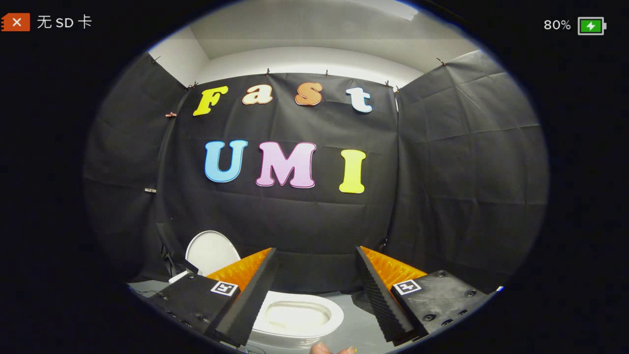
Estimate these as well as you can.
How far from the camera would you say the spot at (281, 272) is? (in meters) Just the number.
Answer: 0.913
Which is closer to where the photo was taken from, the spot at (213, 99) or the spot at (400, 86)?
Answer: spot at (213, 99)
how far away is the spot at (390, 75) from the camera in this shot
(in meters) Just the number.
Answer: 1.112
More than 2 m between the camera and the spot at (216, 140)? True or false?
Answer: false
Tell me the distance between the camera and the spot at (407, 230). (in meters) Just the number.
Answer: 0.843
